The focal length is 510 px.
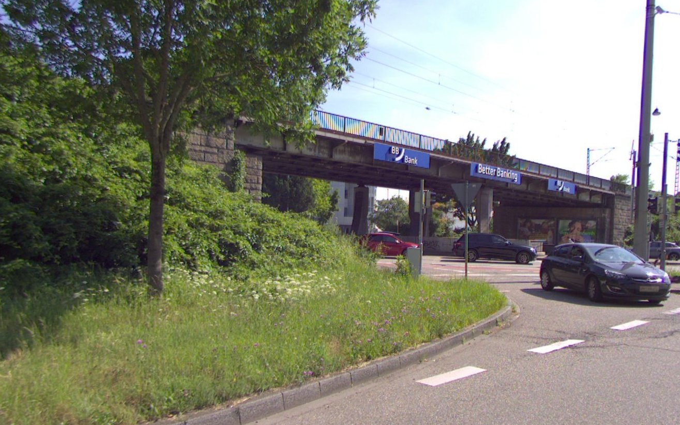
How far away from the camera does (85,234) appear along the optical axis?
9467 millimetres

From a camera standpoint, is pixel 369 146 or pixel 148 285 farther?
pixel 369 146

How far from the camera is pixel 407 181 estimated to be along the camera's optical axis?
38.9 metres

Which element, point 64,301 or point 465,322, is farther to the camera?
point 465,322

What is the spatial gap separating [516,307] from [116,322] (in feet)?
27.1

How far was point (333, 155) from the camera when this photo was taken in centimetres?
2872

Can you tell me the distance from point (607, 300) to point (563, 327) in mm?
5058

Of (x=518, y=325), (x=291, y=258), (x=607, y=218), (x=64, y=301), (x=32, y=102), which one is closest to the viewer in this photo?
(x=64, y=301)

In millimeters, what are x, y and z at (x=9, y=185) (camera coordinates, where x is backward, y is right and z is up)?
(-9434, -6158, 474)

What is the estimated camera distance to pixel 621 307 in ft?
39.6

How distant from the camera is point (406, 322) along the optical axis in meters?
7.44

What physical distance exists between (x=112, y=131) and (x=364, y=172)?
87.4 ft

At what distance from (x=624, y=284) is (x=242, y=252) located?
30.1ft

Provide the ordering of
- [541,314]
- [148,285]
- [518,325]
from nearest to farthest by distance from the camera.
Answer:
[148,285] < [518,325] < [541,314]

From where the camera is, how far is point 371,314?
7529 millimetres

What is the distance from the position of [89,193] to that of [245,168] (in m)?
13.7

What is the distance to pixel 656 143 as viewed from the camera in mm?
21101

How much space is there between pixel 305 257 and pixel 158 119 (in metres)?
5.68

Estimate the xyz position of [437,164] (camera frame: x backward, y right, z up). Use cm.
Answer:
(-3517, 652, 308)

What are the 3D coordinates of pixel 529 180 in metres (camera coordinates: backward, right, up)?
(-40.81, 14.74, 2.35)

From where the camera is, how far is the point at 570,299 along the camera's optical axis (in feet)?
44.1

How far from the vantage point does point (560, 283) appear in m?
15.3

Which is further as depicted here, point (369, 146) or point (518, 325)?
point (369, 146)
